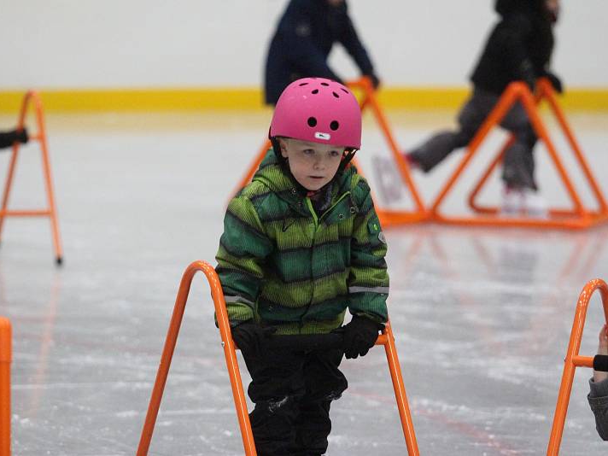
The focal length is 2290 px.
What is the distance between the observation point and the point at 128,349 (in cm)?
858

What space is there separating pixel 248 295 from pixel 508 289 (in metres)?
5.89

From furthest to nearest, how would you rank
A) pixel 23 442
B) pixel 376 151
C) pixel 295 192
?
pixel 376 151
pixel 23 442
pixel 295 192

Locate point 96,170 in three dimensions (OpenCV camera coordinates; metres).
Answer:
(-1.85, -0.51, 20.32)

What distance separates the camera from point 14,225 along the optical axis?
1424 centimetres

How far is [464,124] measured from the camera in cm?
1526

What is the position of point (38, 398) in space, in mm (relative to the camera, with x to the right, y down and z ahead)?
(-853, 547, 7333)

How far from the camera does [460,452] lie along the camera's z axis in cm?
650

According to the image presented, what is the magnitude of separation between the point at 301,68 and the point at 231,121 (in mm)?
17351

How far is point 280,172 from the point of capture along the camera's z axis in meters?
5.30

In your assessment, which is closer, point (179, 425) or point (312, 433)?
point (312, 433)

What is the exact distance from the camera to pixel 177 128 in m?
28.8

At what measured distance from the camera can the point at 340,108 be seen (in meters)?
5.13

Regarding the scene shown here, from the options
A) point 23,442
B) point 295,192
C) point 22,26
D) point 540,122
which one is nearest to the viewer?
point 295,192

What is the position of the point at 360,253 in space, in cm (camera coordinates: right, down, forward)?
(13, 6, 537)

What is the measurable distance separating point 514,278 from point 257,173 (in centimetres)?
619

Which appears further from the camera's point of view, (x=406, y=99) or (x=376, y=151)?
(x=406, y=99)

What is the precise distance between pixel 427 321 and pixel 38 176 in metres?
10.6

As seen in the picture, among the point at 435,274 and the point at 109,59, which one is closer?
the point at 435,274

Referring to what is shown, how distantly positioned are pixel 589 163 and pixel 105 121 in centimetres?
963

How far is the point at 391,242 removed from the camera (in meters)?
13.5

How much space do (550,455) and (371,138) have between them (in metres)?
22.1

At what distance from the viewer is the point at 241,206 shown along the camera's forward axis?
5.20 meters
